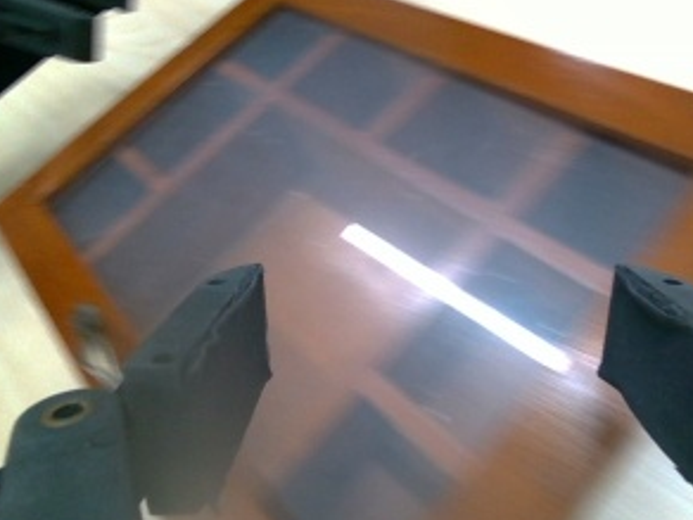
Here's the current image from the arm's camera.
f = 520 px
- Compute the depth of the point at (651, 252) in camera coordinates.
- 18.1 cm
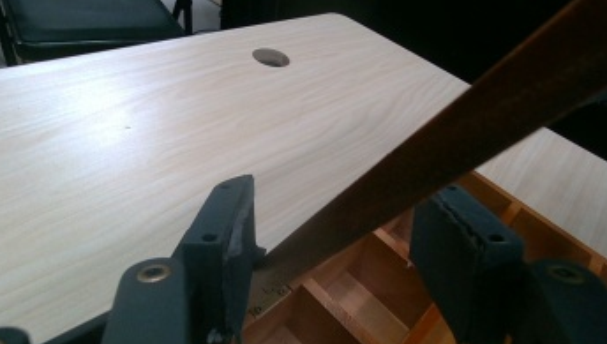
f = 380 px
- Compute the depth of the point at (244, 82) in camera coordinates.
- 44.0 cm
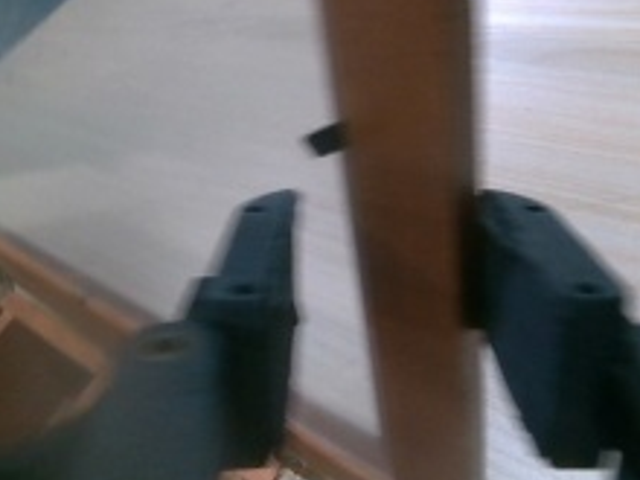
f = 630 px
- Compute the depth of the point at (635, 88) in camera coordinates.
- 27.7 cm
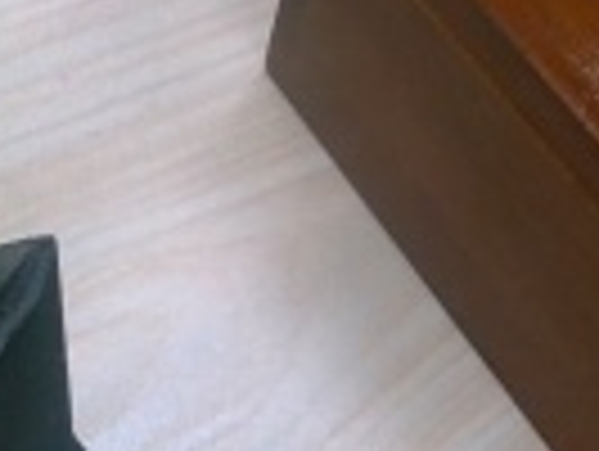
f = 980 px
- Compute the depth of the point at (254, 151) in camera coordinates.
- 19.9 cm
